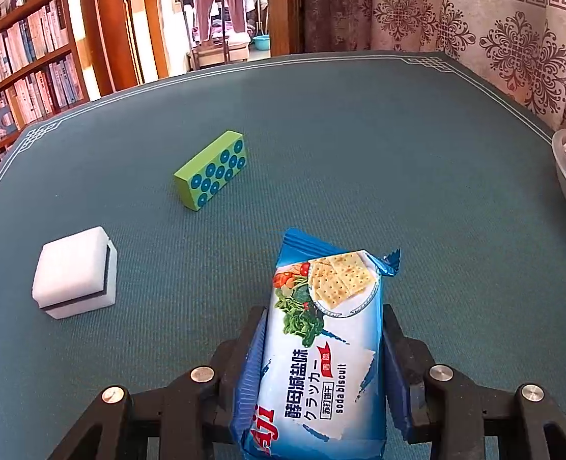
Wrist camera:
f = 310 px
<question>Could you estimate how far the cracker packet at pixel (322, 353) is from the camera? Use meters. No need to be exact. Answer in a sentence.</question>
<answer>From the lens, the cracker packet at pixel (322, 353) is about 0.10 meters away.</answer>
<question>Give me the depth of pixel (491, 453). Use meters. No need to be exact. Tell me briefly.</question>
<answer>Pixel (491, 453) is at a depth of 0.09 meters.</answer>
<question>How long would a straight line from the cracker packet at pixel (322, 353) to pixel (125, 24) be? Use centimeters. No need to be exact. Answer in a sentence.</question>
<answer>The direct distance between the cracker packet at pixel (322, 353) and pixel (125, 24) works out to 145 centimeters.</answer>
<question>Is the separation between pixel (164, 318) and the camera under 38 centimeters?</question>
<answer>yes</answer>
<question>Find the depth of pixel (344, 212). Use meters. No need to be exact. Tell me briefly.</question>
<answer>Measured from the camera, pixel (344, 212) is 0.20 meters away.</answer>
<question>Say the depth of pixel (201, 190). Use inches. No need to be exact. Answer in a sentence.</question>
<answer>Seen from the camera, pixel (201, 190) lies at a depth of 8 inches.</answer>
